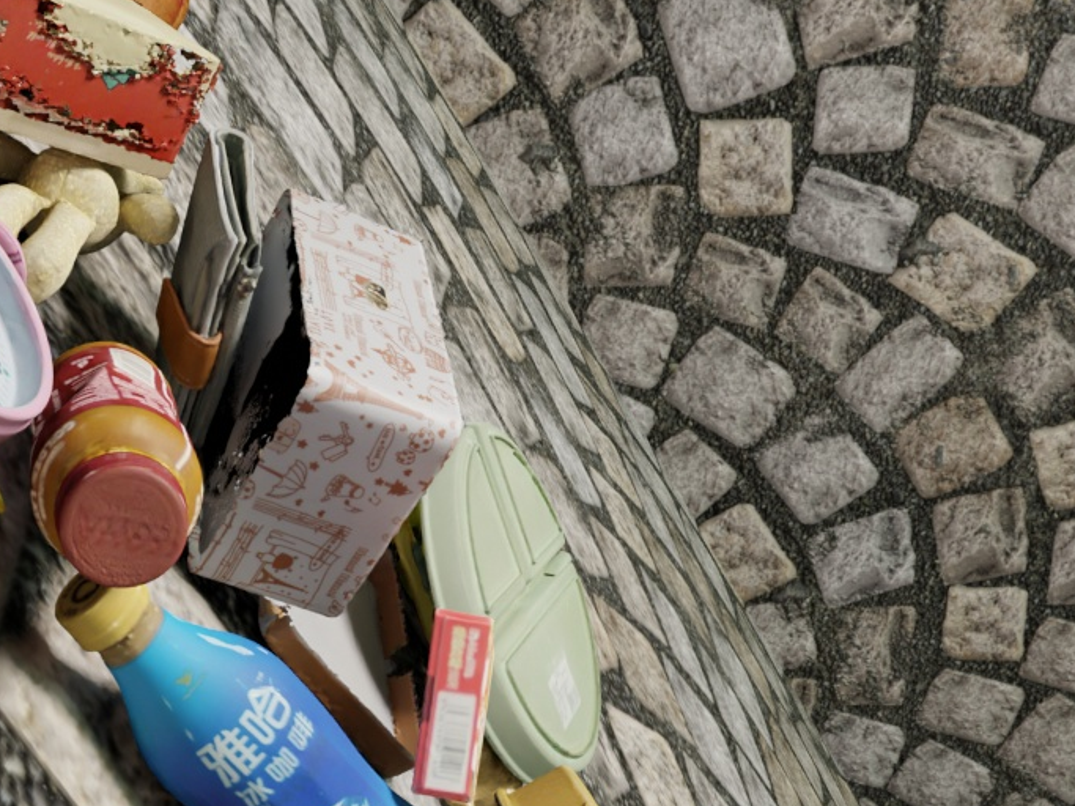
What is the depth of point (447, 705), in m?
0.633
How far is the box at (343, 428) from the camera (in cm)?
73.1
